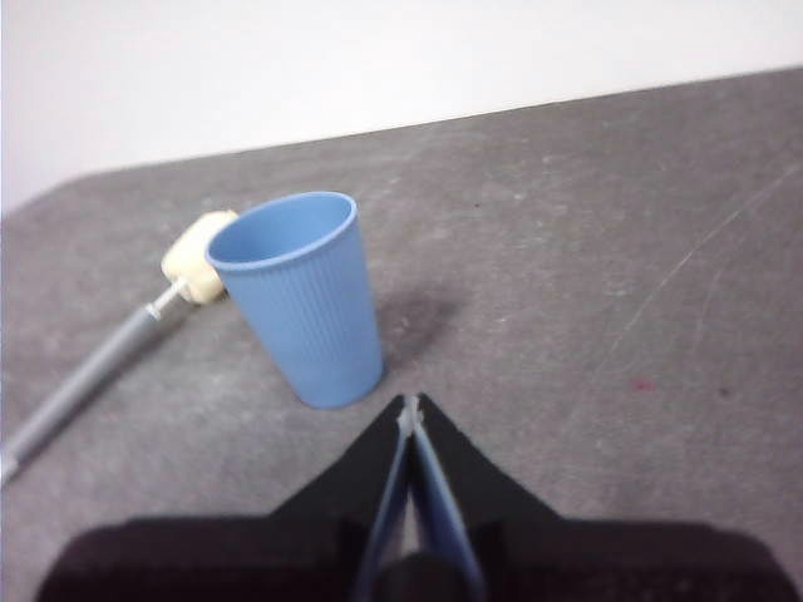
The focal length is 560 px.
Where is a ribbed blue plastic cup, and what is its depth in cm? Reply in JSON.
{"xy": [289, 260], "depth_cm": 26.6}
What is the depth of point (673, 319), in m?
0.324
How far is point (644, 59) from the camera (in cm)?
66.2
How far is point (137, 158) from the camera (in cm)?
95.4
